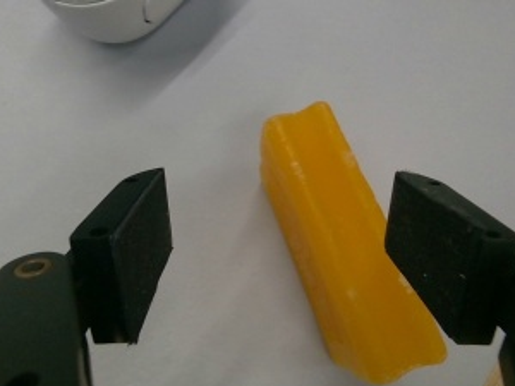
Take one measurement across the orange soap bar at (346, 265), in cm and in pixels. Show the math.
Actual size ≈ 11.1 cm
Opposite edges: (276, 117), (399, 374)
Size in the image = √((399 - 276)² + (374 - 117)²) = 285 px
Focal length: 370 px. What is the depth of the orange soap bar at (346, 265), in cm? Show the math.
Depth = focal length · actual size / size in the image = 370 · 11.1 / 285 = 14.4 cm
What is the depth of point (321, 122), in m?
0.156
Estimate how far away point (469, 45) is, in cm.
25.4
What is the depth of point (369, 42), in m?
0.251
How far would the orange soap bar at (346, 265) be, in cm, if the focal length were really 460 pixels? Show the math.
Depth = focal length · actual size / size in the image = 460 · 11.1 / 285 = 17.9 cm
